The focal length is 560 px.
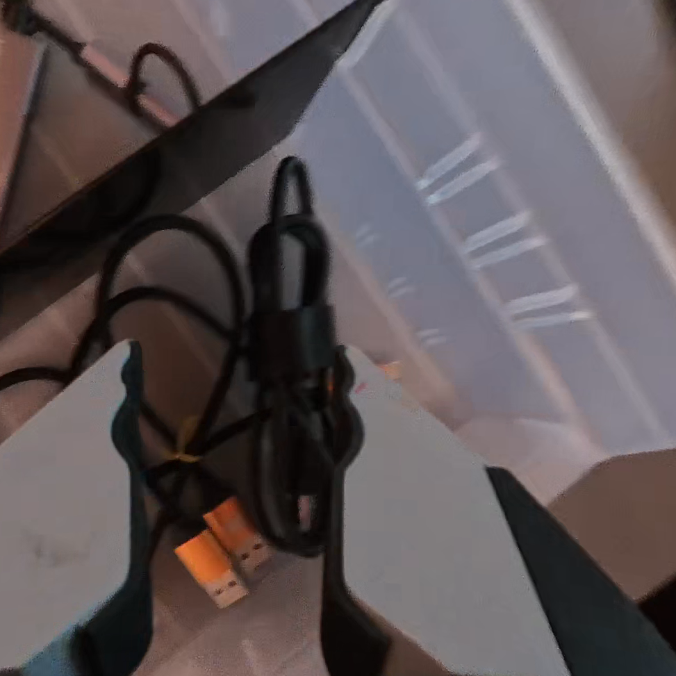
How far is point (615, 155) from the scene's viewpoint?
13.8 centimetres

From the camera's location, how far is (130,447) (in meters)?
0.101

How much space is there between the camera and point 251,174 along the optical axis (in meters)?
0.216

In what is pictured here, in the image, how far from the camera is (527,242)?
16.5cm

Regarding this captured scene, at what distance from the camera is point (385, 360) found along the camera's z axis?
229 mm

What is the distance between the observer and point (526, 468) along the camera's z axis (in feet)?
0.625

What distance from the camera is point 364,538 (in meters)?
0.079

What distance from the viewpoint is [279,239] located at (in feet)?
0.563

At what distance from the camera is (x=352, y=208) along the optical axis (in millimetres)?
214
